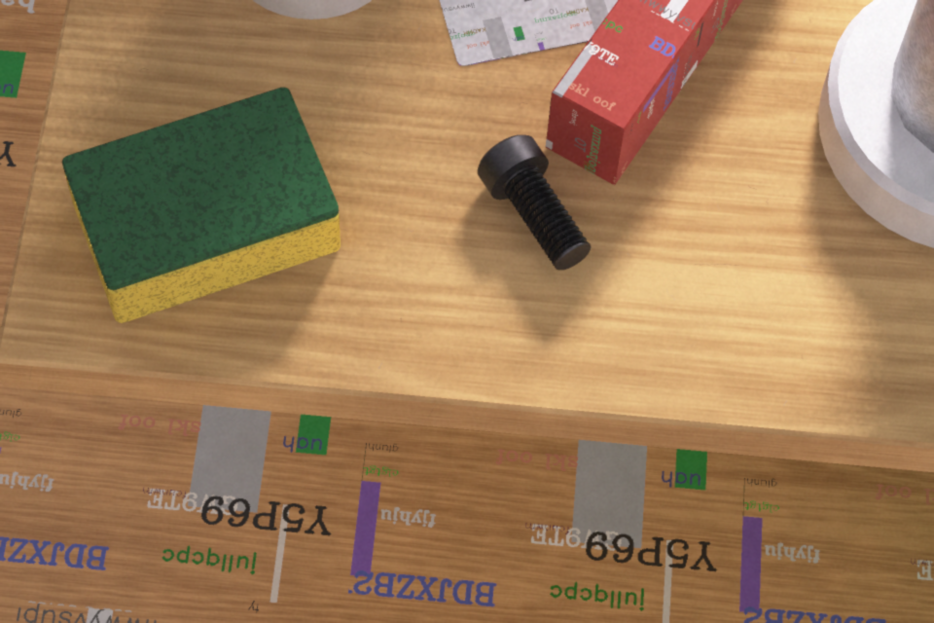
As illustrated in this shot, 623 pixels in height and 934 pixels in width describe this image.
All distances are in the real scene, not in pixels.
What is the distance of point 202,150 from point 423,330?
12.9 cm

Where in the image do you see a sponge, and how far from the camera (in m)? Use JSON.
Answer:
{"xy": [202, 203], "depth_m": 0.995}

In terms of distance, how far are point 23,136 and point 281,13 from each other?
833 millimetres

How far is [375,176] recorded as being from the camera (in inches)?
41.30

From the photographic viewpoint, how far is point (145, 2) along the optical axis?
1089mm

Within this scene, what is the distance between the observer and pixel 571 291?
3.362 ft

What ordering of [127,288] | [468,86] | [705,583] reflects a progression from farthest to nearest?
[705,583] > [468,86] > [127,288]

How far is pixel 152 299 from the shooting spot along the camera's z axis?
1000 mm

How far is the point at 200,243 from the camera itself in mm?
986

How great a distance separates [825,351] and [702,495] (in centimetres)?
73.9

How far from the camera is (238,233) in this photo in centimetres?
98.9

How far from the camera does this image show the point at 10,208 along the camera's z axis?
1840mm

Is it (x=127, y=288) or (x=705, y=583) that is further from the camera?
(x=705, y=583)

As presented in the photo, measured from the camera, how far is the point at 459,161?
1054 millimetres

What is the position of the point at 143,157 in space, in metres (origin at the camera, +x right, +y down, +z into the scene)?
(-0.146, -0.069, 1.005)

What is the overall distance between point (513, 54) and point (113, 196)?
212 millimetres

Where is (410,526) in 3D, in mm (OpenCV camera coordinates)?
(-44, 166, 1725)

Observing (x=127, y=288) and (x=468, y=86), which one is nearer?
(x=127, y=288)
